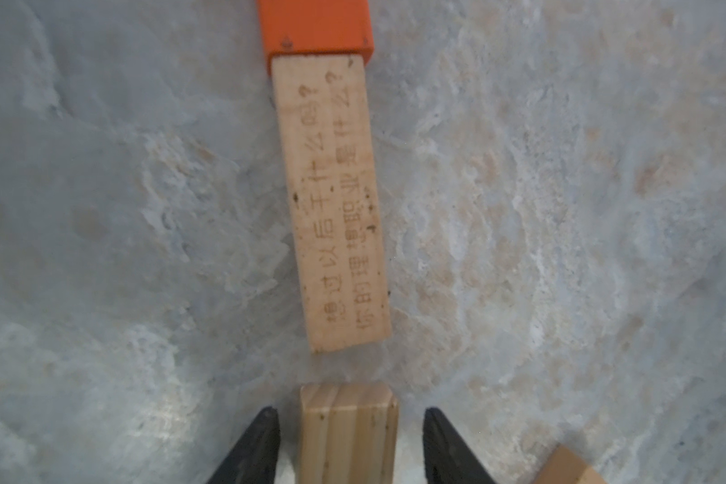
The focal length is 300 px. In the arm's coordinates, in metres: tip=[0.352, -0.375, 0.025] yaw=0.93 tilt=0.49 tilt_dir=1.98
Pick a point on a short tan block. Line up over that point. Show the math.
Short tan block: pixel (347, 450)
Spot straight below the gripper: (352, 419)
Gap right in the picture: about -0.003 m
Gap up in the picture: about -0.006 m
Picture right, in the arm's axes = (cos(yaw), sin(yaw)) = (cos(0.93), sin(0.93)) = (0.598, 0.802)
Picture up, in the arm's axes = (-sin(yaw), cos(yaw)) = (-0.802, 0.598)
Move = gap right * picture right + gap up * picture up = -0.003 * (0.598, 0.802) + (-0.006) * (-0.802, 0.598) = (0.003, -0.006) m
Target = tip + move = (0.352, -0.375) + (0.003, -0.006) = (0.355, -0.381) m
Distance to move = sqrt(0.003^2 + (-0.006)^2) = 0.007 m
Lined up already (within 0.02 m)? 0.007 < 0.02, so yes
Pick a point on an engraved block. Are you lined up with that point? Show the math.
Engraved block: pixel (332, 202)
Spot straight below the gripper: (352, 419)
Gap right in the picture: about -0.008 m
Gap up in the picture: about 0.063 m
Picture right, in the arm's axes = (cos(yaw), sin(yaw)) = (cos(0.93), sin(0.93)) = (0.598, 0.802)
Picture up, in the arm's axes = (-sin(yaw), cos(yaw)) = (-0.802, 0.598)
Move = gap right * picture right + gap up * picture up = -0.008 * (0.598, 0.802) + 0.063 * (-0.802, 0.598) = (-0.055, 0.031) m
Target = tip + move = (0.352, -0.375) + (-0.055, 0.031) = (0.297, -0.344) m
Distance to move = sqrt((-0.055)^2 + 0.031^2) = 0.063 m
Lined up (within 0.02 m)? 0.063 >= 0.02, so no
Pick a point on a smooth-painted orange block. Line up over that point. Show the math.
Smooth-painted orange block: pixel (311, 11)
Spot straight below the gripper: (352, 419)
Gap right in the picture: about -0.014 m
Gap up in the picture: about 0.108 m
Picture right, in the arm's axes = (cos(yaw), sin(yaw)) = (cos(0.93), sin(0.93)) = (0.598, 0.802)
Picture up, in the arm's axes = (-sin(yaw), cos(yaw)) = (-0.802, 0.598)
Move = gap right * picture right + gap up * picture up = -0.014 * (0.598, 0.802) + 0.108 * (-0.802, 0.598) = (-0.095, 0.053) m
Target = tip + move = (0.352, -0.375) + (-0.095, 0.053) = (0.257, -0.322) m
Distance to move = sqrt((-0.095)^2 + 0.053^2) = 0.109 m
Lined up already (within 0.02 m)? 0.109 >= 0.02, so no
